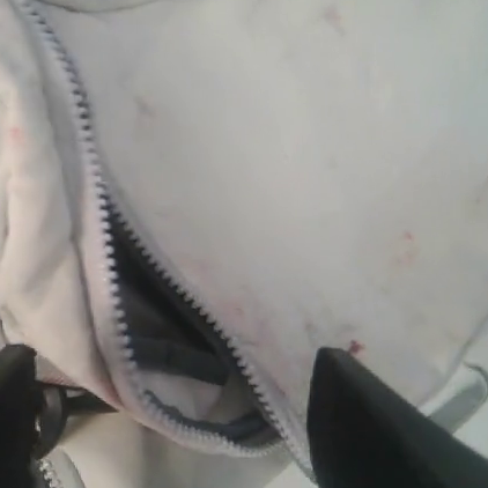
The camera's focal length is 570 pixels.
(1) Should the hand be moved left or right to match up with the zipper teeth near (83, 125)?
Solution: left
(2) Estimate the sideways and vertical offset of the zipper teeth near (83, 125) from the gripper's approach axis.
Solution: 28 mm to the left; 41 mm up
